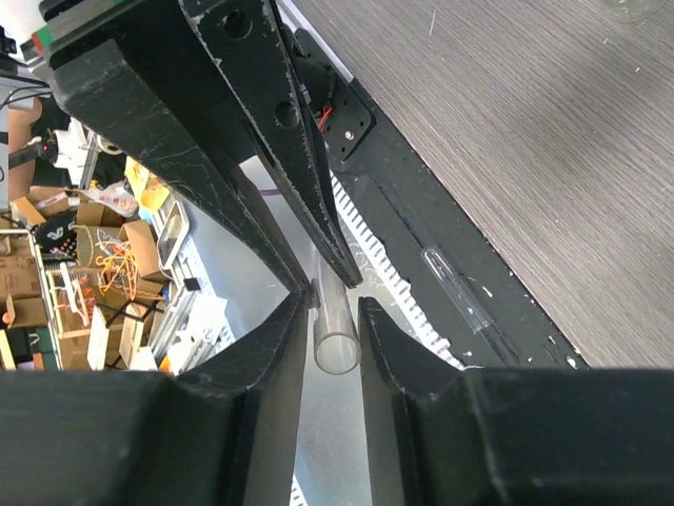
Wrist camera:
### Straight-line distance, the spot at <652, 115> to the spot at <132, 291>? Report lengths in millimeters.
3042 millimeters

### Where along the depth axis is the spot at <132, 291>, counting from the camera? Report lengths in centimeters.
282.7 centimeters

